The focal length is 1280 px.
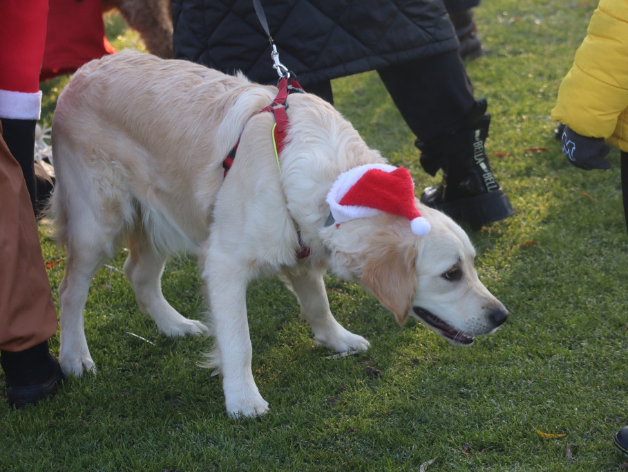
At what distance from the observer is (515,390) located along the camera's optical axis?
574 cm

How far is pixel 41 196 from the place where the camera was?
8139 millimetres

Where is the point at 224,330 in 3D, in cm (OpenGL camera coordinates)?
(-39, -41, -553)

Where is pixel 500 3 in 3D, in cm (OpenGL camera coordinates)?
(269, 336, -1851)

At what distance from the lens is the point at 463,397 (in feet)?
18.7

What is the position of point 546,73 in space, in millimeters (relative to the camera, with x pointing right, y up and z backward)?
(2458, 1718, -13549)

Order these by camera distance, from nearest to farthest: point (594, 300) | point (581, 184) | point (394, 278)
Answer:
point (394, 278), point (594, 300), point (581, 184)

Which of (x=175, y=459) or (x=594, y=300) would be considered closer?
(x=175, y=459)

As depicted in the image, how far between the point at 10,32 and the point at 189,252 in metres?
1.89

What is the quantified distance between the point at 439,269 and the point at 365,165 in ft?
1.65

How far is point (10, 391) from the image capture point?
5.68 m

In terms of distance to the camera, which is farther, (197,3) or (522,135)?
(522,135)

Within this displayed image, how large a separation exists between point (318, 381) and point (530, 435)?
3.88 ft

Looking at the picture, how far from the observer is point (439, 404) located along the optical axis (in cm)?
558

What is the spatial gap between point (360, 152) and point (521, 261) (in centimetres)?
273

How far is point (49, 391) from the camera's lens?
578cm

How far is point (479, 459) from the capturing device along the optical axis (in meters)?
4.96

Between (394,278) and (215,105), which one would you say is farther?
(215,105)

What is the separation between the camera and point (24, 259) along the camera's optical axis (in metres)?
5.30

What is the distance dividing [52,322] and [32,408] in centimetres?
42

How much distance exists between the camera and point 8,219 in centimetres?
513

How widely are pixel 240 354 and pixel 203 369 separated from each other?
820mm

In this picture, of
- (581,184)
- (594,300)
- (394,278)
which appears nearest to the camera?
(394,278)
